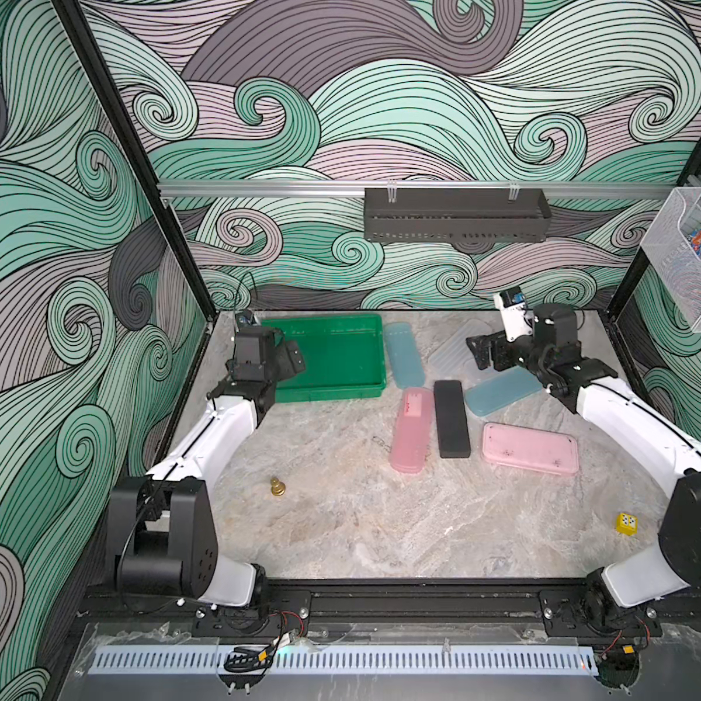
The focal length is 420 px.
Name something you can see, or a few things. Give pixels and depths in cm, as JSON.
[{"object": "blue red item in bin", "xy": [698, 238], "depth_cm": 85.7}]
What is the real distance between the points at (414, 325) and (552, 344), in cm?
57.8
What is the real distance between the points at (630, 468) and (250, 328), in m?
0.84
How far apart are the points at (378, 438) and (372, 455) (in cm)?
4.5
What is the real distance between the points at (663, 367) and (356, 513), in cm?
82.7
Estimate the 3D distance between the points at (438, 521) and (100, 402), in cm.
69.9
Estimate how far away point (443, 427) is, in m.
0.99
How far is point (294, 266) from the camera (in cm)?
117.0
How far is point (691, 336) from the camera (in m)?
0.96
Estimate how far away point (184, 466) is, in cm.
47.7
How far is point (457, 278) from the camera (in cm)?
120.0
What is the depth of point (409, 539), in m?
0.84
